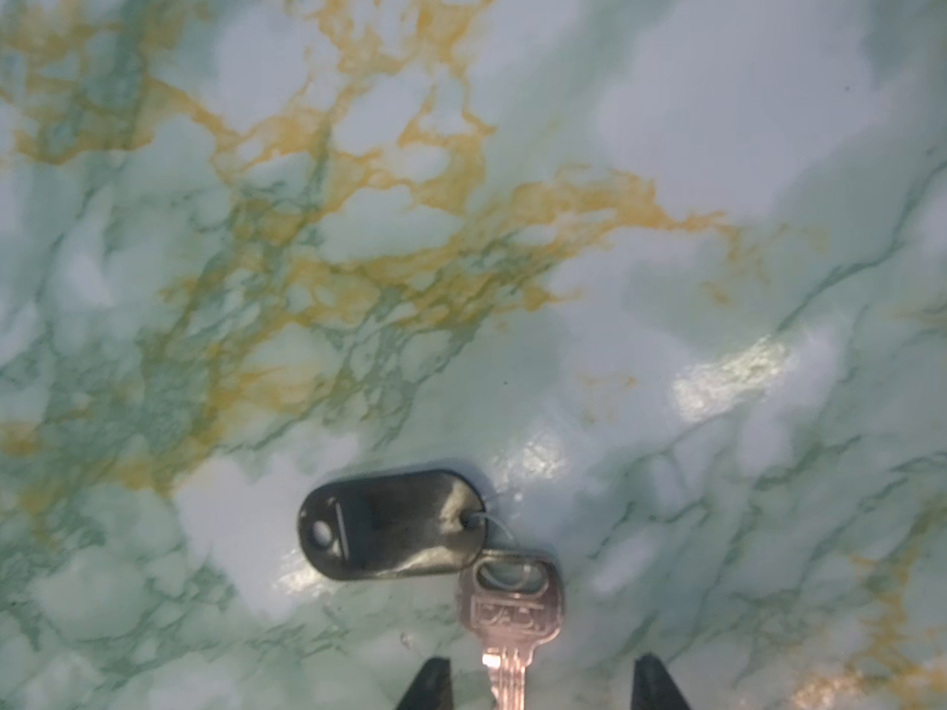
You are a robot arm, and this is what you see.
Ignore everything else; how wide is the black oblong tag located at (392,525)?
About 0.9in
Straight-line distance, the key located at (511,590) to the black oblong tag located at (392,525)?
About 1.2in
